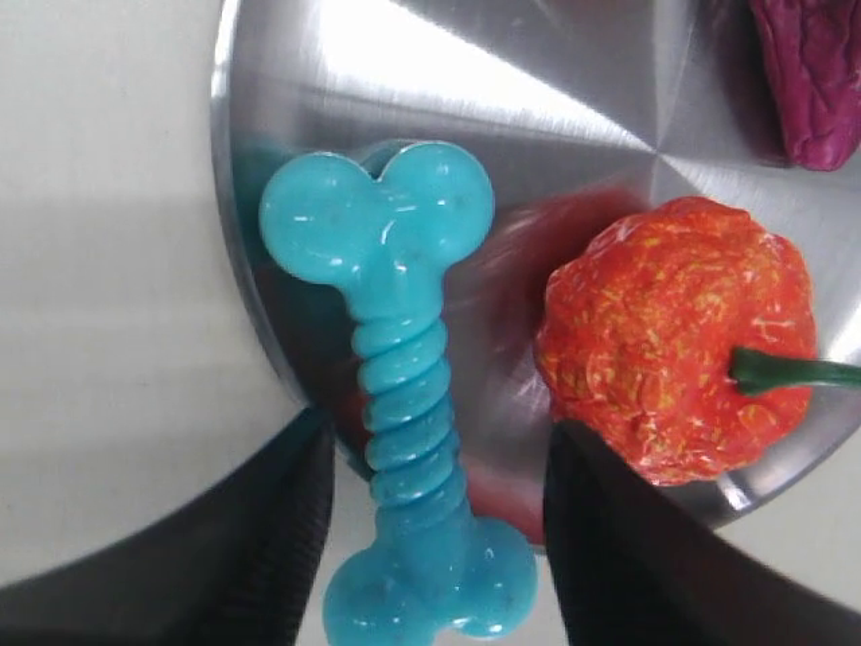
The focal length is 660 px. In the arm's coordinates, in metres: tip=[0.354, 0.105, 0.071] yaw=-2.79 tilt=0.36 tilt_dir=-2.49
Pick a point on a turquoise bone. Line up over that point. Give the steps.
Turquoise bone: at (404, 390)
Going straight down, the gripper lands at: (364, 383)
Error right in the picture ≈ 0.009 m
Error up in the picture ≈ 0.000 m
Picture right, in the arm's axes = (cos(yaw), sin(yaw)) = (cos(-2.79), sin(-2.79)) = (-0.939, -0.344)
Picture up, in the arm's axes = (-sin(yaw), cos(yaw)) = (0.344, -0.939)
Move = error right · picture right + error up · picture up = 0.009 · (-0.939, -0.344) + 0.000 · (0.344, -0.939) = (-0.008, -0.003) m
Target = tip + move = (0.354, 0.105) + (-0.008, -0.003) = (0.346, 0.102) m
Length of the move = √((-0.008)² + (-0.003)²) = 0.009 m
Lined up before the move (within 0.02 m)? 0.009 < 0.02, so yes
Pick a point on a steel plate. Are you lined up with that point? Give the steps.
Steel plate: at (404, 82)
Going straight down, the gripper lands at: (364, 383)
Error right in the picture ≈ 0.020 m
Error up in the picture ≈ 0.074 m
Picture right, in the arm's axes = (cos(yaw), sin(yaw)) = (cos(-2.79), sin(-2.79)) = (-0.939, -0.344)
Picture up, in the arm's axes = (-sin(yaw), cos(yaw)) = (0.344, -0.939)
Move = error right · picture right + error up · picture up = 0.020 · (-0.939, -0.344) + 0.074 · (0.344, -0.939) = (0.007, -0.076) m
Target = tip + move = (0.354, 0.105) + (0.007, -0.076) = (0.361, 0.029) m
Length of the move = √(0.007² + (-0.076)²) = 0.076 m
Lined up (within 0.02 m)? 0.076 ≥ 0.02, so no
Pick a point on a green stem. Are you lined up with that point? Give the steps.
Green stem: at (774, 372)
Going straight down, the gripper lands at: (364, 383)
Error right in the picture ≈ 0.096 m
Error up in the picture ≈ 0.005 m
Picture right, in the arm's axes = (cos(yaw), sin(yaw)) = (cos(-2.79), sin(-2.79)) = (-0.939, -0.344)
Picture up, in the arm's axes = (-sin(yaw), cos(yaw)) = (0.344, -0.939)
Move = error right · picture right + error up · picture up = 0.096 · (-0.939, -0.344) + 0.005 · (0.344, -0.939) = (-0.088, -0.038) m
Target = tip + move = (0.354, 0.105) + (-0.088, -0.038) = (0.266, 0.067) m
Length of the move = √((-0.088)² + (-0.038)²) = 0.096 m
Lined up (within 0.02 m)? 0.096 ≥ 0.02, so no
